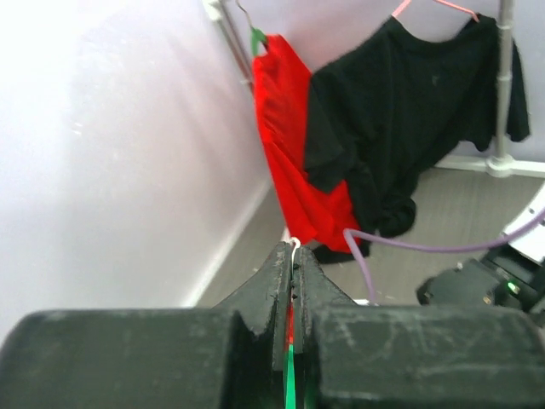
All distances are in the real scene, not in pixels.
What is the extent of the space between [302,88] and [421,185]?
1.225ft

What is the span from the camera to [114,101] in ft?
2.332

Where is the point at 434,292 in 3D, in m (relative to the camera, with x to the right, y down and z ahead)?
(0.152, 0.083, 0.334)

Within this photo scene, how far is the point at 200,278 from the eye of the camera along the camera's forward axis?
93.1cm

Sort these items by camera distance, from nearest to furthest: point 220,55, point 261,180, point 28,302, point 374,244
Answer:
point 28,302 → point 374,244 → point 220,55 → point 261,180

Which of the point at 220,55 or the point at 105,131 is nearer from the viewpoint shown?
the point at 105,131

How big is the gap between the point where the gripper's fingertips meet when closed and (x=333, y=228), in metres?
0.587

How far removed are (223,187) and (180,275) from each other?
9.73 inches

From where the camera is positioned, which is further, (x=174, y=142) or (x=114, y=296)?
(x=174, y=142)

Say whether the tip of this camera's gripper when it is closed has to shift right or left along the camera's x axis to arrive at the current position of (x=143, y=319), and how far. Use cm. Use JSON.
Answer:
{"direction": "left", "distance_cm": 1.9}

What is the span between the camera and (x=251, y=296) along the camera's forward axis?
0.294 ft

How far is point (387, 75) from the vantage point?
58.9 cm

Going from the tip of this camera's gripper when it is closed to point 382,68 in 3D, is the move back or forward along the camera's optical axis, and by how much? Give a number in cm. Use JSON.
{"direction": "forward", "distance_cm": 43.2}

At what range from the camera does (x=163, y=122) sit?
0.803m

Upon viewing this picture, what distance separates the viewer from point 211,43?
2.933 feet

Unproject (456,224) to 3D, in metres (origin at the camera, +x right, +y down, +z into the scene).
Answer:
(0.402, 0.044, 0.776)

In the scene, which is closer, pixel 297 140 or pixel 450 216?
pixel 297 140

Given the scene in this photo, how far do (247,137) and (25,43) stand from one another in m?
0.549

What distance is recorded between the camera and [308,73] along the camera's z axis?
2.895 feet

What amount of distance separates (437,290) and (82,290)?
0.626m

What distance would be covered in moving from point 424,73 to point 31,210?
70.1 centimetres

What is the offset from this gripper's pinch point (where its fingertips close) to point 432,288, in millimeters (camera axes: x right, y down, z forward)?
(144, 61, 189)

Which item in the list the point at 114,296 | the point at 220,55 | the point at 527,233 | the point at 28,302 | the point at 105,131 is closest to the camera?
the point at 527,233

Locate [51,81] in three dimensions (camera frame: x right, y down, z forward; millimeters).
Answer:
(-360, -201, 622)

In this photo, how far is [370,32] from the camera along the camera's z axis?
0.770 m

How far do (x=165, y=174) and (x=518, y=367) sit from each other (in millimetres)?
835

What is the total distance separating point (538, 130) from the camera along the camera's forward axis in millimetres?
750
